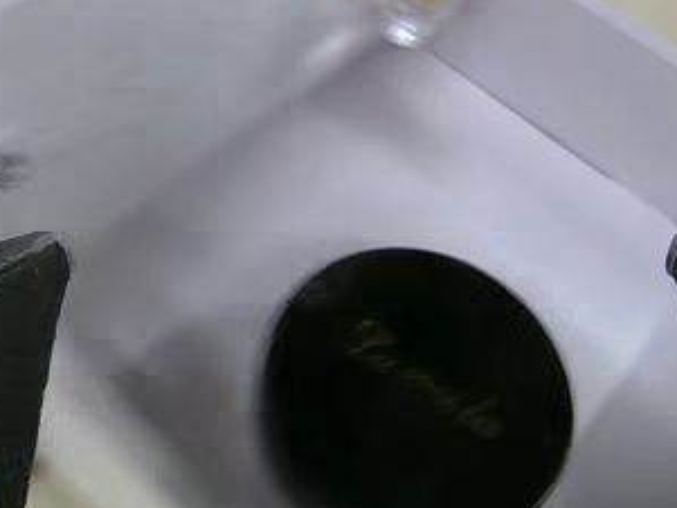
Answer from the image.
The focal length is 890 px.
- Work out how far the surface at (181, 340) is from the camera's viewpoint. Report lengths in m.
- Roughly 0.179 metres from the viewpoint.
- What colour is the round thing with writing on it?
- Black
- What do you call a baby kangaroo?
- A baby kangaroo is called a joey.
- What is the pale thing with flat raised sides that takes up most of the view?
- A box or tray
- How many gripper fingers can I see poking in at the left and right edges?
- There are two, one on each side.
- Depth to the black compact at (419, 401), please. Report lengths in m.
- The depth is 0.145 metres.
